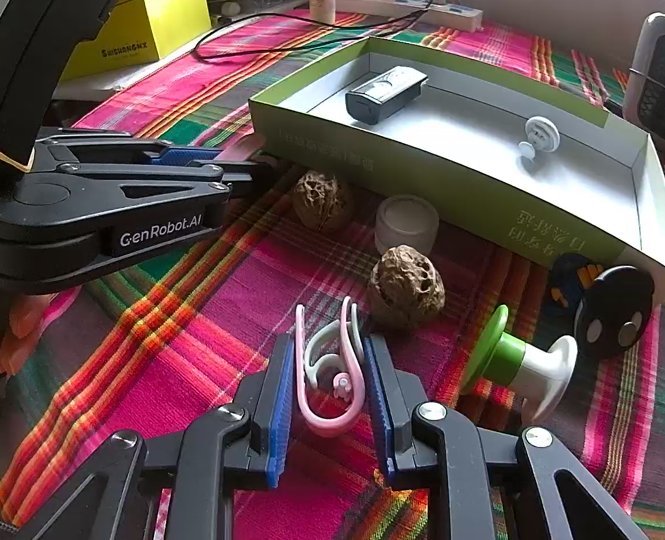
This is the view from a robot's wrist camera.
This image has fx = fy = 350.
[request] What's the camera's distance to the point at (x=416, y=80)? In cm, please.
[reply] approximately 21.3 cm
[request] What distance is the point at (x=164, y=8) from the camera at? In cm, please.
[reply] approximately 32.2 cm
[request] Quick one: depth of the point at (x=568, y=386)? In cm, please.
[reply] approximately 11.2 cm
[request] What's the camera's distance to the point at (x=299, y=470)? In cm, please.
[reply] approximately 10.3 cm
[request] Depth estimate for the point at (x=596, y=355), please. In cm, please.
[reply] approximately 11.4 cm
[request] Quick one: depth of the point at (x=581, y=371)? In cm, please.
[reply] approximately 11.5 cm
[request] How far off is the point at (x=568, y=386) from the point at (x=553, y=293)? In cm, please.
[reply] approximately 4.1 cm
[request] Straight-line distance, the point at (x=164, y=8) to the point at (x=581, y=371)? In cm, please.
[reply] approximately 53.3 cm
